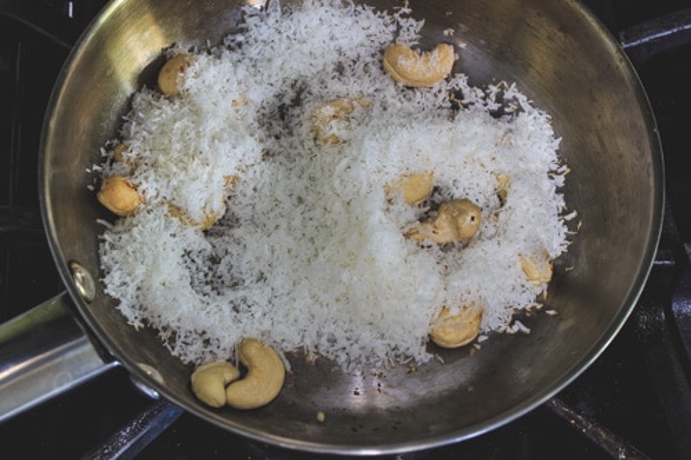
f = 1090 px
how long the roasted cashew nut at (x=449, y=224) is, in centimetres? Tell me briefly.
Approximately 3cm.
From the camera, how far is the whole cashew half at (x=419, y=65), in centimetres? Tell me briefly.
39cm.
